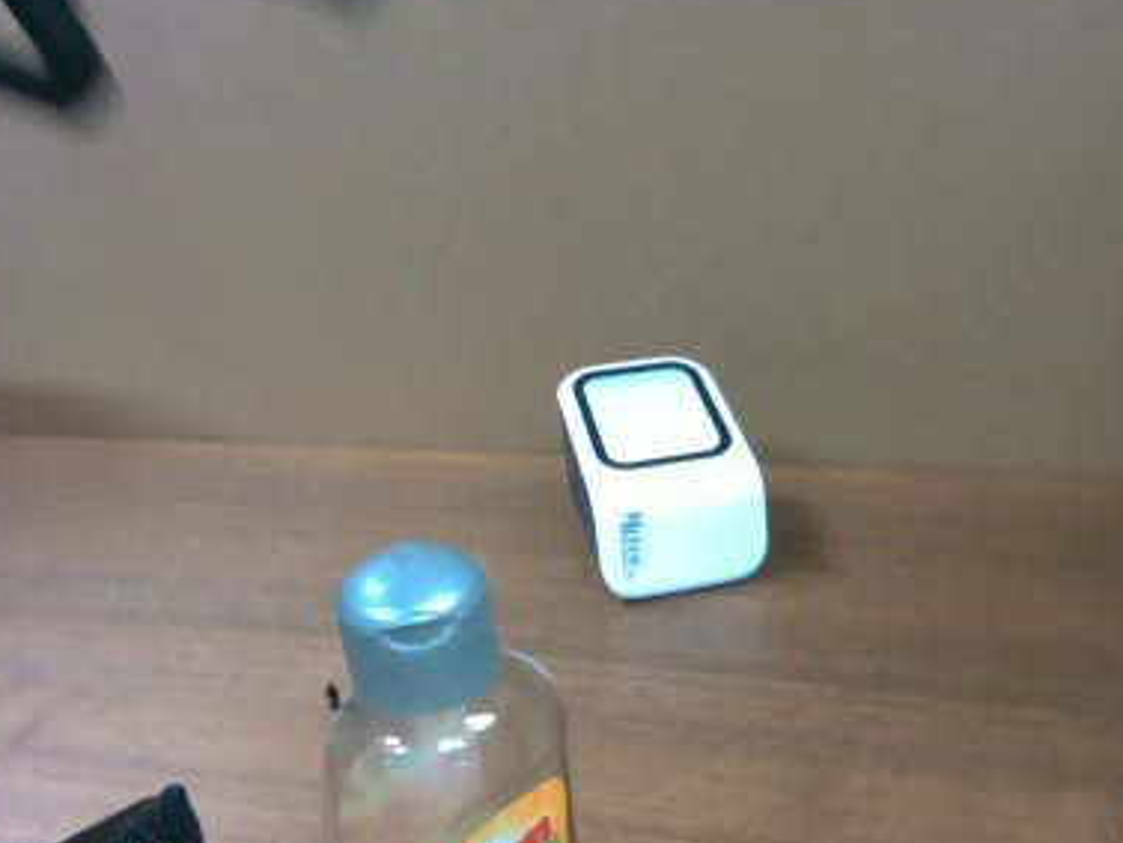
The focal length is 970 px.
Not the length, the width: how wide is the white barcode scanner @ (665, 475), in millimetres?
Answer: In reality, the white barcode scanner @ (665, 475) is 94 mm wide.
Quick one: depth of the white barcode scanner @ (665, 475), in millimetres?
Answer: Along the camera's viewing axis, the white barcode scanner @ (665, 475) is 483 mm out.
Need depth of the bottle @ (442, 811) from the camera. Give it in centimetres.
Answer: The distance from the camera to the bottle @ (442, 811) is 20 cm.
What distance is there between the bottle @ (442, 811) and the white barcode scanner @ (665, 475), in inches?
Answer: The distance separating the bottle @ (442, 811) and the white barcode scanner @ (665, 475) is roughly 12 in.
